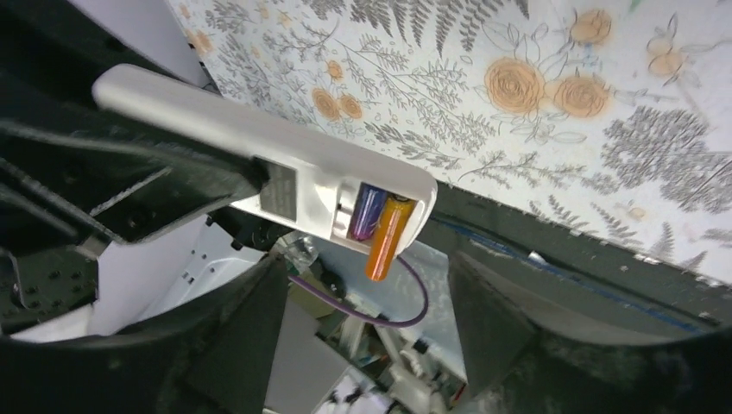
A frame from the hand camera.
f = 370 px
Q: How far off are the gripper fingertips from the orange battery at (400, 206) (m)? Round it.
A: 0.03
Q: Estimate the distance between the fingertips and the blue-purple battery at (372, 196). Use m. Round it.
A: 0.03
